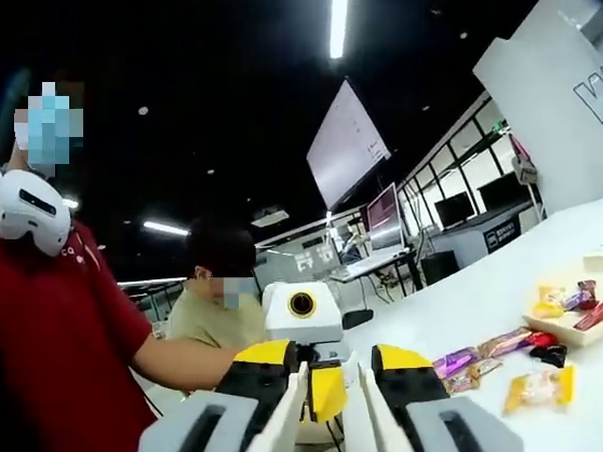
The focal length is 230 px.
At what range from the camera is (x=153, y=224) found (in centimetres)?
343.8

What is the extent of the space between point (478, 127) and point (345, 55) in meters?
2.693

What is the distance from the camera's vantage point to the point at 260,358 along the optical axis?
0.082m

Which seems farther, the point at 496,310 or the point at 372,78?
the point at 372,78

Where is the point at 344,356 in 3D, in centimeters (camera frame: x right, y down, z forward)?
(3.6, 11.7, 17.8)

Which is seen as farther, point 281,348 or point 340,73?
point 340,73

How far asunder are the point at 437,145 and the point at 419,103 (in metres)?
1.682

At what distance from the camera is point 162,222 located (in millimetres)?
3541

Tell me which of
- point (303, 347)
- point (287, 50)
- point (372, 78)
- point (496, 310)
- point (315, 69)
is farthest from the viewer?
point (372, 78)

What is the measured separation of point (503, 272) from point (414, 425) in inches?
23.67

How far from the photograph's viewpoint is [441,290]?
52.3 cm

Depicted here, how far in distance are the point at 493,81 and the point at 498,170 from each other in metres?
1.647

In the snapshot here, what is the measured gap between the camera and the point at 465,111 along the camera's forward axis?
2748 millimetres

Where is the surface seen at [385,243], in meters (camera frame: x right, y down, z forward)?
(0.341, 0.069, 0.886)

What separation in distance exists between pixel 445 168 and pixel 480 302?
4.675 m

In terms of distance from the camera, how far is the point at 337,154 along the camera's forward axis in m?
0.941

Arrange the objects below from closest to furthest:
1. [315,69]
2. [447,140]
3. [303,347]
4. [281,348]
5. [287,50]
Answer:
[281,348] < [303,347] < [287,50] < [315,69] < [447,140]

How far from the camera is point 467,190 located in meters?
3.503

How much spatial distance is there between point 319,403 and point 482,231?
2333 millimetres

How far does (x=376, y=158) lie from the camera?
71.0 centimetres

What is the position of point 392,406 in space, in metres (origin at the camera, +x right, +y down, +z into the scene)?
(0.028, 0.058, 0.052)

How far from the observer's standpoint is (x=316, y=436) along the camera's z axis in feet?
0.594

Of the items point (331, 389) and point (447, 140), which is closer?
point (331, 389)
